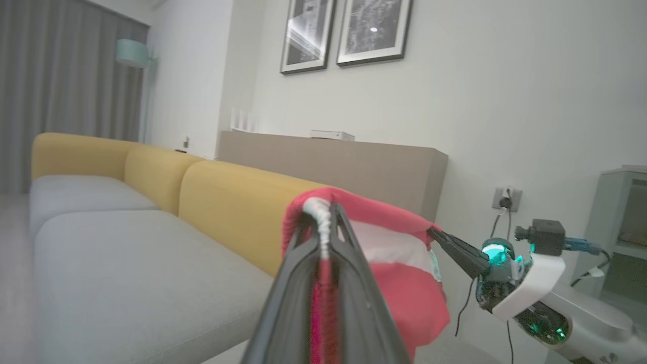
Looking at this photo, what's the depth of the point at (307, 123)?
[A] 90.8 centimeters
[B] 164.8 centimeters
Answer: [B]
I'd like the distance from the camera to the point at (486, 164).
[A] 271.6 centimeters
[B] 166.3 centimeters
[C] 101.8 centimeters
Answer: [C]
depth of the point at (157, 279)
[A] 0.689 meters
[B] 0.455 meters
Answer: [A]
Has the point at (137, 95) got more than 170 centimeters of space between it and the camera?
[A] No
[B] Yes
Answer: [B]
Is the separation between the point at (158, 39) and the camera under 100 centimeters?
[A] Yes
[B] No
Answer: [B]
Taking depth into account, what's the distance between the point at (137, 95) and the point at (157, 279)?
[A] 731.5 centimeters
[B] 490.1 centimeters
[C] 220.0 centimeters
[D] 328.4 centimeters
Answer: [D]
